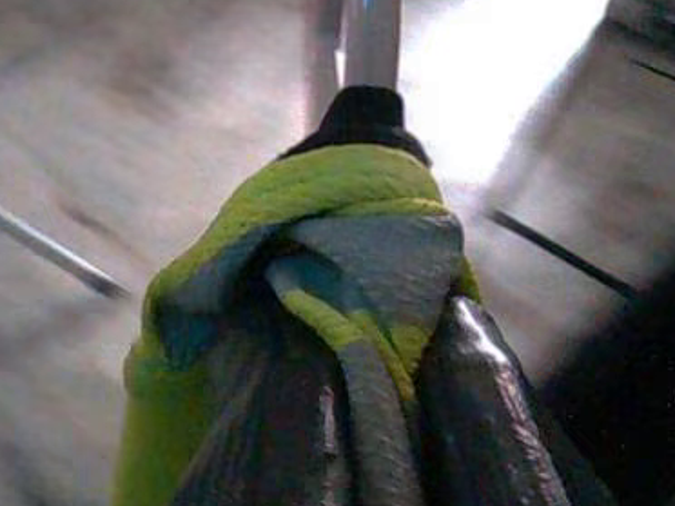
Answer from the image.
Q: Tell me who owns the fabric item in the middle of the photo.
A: Can't tell from the photo.
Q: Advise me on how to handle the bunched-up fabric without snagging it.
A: Grip a loose fold gently and lift it slowly so that it doesn't catch or stretch.
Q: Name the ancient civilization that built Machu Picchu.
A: Machu Picchu was built by the Inca.
Q: Need to know if the spot at (601, 494) is further from the camera than the spot at (42, 423). True or false?
A: False.
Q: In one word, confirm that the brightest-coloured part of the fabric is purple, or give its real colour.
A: Green
Q: Which sits in front relative to the camera, the spot at (48, 483) or the spot at (42, 247)?
A: The spot at (48, 483) is closest.
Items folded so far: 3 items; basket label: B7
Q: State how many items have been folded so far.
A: 3 items
